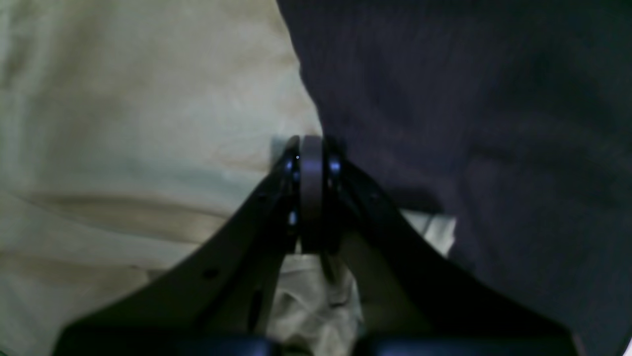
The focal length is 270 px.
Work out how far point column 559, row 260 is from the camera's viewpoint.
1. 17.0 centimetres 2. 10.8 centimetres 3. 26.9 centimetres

1. 17.0 centimetres

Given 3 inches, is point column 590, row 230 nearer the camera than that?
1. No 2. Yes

1. No

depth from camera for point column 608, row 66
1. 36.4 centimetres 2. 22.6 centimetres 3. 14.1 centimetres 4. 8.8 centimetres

3. 14.1 centimetres

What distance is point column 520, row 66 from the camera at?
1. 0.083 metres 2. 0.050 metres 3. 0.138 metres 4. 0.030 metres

3. 0.138 metres

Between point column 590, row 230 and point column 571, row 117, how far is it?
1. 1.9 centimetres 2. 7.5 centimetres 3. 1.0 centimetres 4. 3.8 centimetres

2. 7.5 centimetres

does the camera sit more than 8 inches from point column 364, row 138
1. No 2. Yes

1. No

